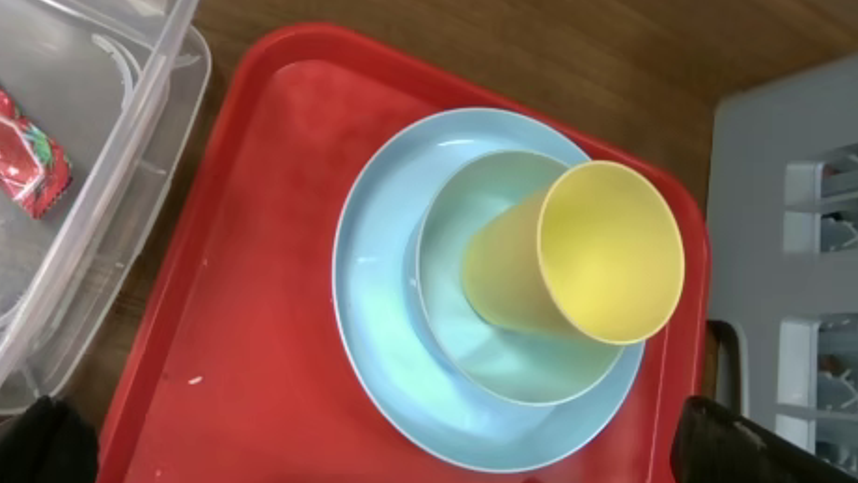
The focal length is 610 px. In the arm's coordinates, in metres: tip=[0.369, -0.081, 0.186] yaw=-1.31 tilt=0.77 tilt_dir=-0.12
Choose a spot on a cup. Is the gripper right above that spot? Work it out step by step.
Cup: pixel (573, 262)
Where the gripper would land: (233, 387)
Offset right in the picture ≈ 0.130 m
Offset up in the picture ≈ 0.054 m
Picture right, in the arm's axes = (cos(yaw), sin(yaw)) = (cos(-1.31), sin(-1.31)) = (0.258, -0.966)
Picture up, in the arm's axes = (-sin(yaw), cos(yaw)) = (0.966, 0.258)
Move = offset right × picture right + offset up × picture up = 0.130 × (0.258, -0.966) + 0.054 × (0.966, 0.258) = (0.086, -0.112) m
Goal = tip + move = (0.369, -0.081) + (0.086, -0.112) = (0.455, -0.193) m
Distance to move = √(0.086² + (-0.112)²) = 0.141 m
Lined up (within 0.02 m)? 0.141 ≥ 0.02, so no
